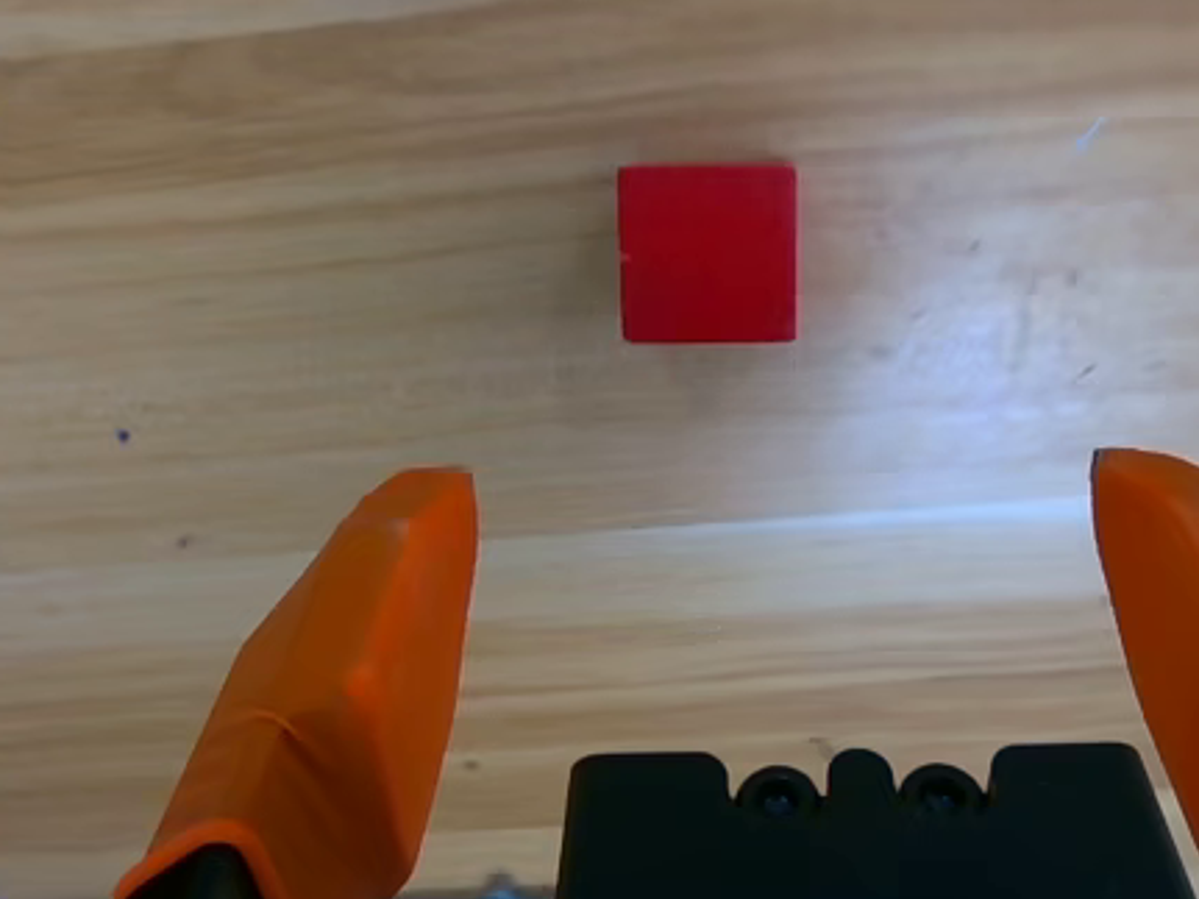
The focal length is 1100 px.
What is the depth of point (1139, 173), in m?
0.28
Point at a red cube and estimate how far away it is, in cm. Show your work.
Pixel: (705, 232)
Opposite edges: (621, 253), (797, 253)
Size in the image = 797 - 621 = 176 px
Real size ≈ 3.9 cm
Distance from the camera = focal length × real size / size in the image = 1100 × 3.9 / 176 = 24.4 cm
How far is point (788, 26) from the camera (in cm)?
27.4
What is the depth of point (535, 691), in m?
0.32
